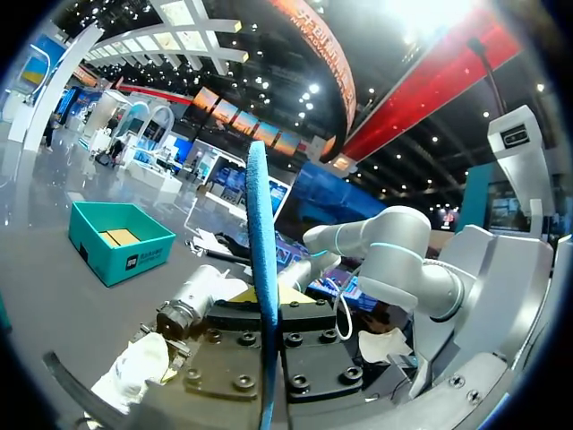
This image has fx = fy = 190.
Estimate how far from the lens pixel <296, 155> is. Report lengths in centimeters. Somewhere near 674.2 cm.
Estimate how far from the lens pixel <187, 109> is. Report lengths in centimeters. Somewhere near 572.0 cm.
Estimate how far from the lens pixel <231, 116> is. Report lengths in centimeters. Somewhere near 623.1 cm.
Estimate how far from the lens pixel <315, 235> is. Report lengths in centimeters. Somewhere near 65.4 cm.
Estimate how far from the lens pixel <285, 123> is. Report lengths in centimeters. Somewhere near 651.9 cm.
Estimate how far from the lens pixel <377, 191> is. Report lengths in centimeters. Somewhere near 675.0 cm.
